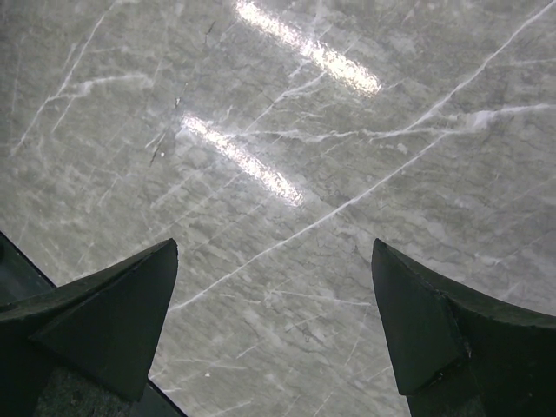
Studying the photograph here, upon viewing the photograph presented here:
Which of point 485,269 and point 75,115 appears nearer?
point 485,269

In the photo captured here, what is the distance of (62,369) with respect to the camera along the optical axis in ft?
0.246

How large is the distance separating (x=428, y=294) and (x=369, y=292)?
21.3cm

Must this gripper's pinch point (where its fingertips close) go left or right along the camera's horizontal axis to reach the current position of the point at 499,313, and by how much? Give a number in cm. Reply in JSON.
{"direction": "right", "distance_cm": 5.2}

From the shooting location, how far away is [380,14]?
0.251m

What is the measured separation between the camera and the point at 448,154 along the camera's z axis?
0.825 ft

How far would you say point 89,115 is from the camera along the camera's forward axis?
37.5 cm

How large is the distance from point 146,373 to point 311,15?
26.8 cm

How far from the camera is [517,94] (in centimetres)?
22.9

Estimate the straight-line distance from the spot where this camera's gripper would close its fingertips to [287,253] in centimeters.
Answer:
16.8

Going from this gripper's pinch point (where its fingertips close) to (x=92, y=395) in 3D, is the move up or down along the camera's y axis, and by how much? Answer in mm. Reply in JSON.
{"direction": "down", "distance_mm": 30}

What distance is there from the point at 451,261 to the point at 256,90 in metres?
0.213

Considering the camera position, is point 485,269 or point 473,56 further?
point 485,269

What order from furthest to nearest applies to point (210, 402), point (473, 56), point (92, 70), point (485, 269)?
1. point (210, 402)
2. point (92, 70)
3. point (485, 269)
4. point (473, 56)

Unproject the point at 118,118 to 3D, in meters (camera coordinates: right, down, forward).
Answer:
(-0.176, -0.093, 0.360)

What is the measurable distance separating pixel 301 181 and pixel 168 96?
0.519ft

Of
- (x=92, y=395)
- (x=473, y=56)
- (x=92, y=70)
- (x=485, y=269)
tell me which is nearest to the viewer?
(x=92, y=395)

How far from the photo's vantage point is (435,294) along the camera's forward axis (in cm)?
8.8

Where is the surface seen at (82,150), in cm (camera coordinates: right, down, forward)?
(-23.1, -6.4, 38.8)

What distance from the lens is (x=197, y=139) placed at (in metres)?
0.329

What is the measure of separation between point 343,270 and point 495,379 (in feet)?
0.782

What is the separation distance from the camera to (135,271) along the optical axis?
10.9cm

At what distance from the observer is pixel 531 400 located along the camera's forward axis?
5.7 cm

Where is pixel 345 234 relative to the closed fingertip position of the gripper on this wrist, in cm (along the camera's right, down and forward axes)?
(5.7, 0.5, 14.3)

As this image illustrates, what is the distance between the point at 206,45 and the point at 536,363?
0.326 m

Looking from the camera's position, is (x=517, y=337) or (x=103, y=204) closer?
(x=517, y=337)

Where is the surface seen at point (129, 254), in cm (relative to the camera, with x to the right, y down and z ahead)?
(-17.8, 5.5, 39.1)
